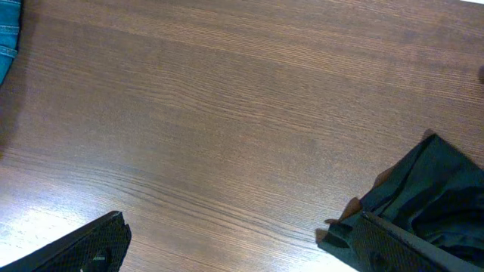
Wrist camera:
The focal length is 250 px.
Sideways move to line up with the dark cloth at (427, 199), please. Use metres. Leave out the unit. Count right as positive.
0.266
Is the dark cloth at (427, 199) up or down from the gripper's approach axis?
down
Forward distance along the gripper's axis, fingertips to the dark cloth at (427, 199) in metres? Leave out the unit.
0.207
